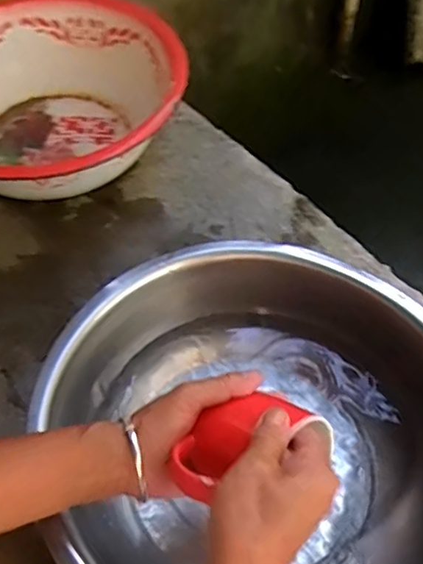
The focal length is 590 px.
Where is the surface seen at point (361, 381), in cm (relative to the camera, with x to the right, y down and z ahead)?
(14.2, 9.6, 57.4)

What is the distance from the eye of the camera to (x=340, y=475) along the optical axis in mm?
546

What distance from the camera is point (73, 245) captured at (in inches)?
28.52

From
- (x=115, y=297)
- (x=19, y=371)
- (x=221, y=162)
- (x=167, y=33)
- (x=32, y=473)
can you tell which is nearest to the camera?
(x=32, y=473)

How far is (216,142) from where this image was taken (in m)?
0.835

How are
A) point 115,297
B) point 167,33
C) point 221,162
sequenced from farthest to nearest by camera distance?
point 221,162
point 167,33
point 115,297

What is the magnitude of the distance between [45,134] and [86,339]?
42.1 centimetres

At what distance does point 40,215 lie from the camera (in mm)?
741

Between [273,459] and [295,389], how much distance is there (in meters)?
0.249

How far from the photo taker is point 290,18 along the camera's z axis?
5.976 feet

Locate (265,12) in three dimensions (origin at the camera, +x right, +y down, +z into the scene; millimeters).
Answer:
(147, -757, 1732)

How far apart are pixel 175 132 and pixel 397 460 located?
525 millimetres

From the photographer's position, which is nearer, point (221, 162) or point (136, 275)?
point (136, 275)

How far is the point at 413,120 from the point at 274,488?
2.016m

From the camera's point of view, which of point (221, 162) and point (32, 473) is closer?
point (32, 473)

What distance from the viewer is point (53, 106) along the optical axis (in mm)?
878

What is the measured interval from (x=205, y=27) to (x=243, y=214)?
3.508 ft

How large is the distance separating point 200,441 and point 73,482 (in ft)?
0.302

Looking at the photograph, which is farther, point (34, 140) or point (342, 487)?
point (34, 140)

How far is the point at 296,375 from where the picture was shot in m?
0.591

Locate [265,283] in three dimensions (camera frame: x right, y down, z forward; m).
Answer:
(0.053, 0.003, 0.591)

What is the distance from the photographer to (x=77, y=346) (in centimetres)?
51.2

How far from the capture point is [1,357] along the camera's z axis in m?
0.628
